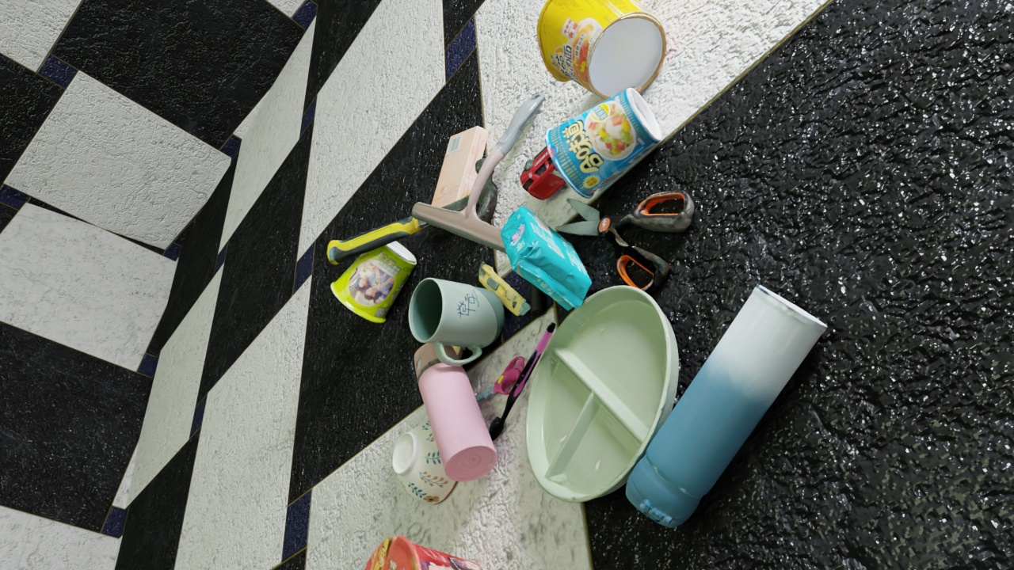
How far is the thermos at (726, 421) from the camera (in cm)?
61.3
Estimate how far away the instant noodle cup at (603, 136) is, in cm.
84.4
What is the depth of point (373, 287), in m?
1.192
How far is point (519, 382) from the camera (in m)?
0.856
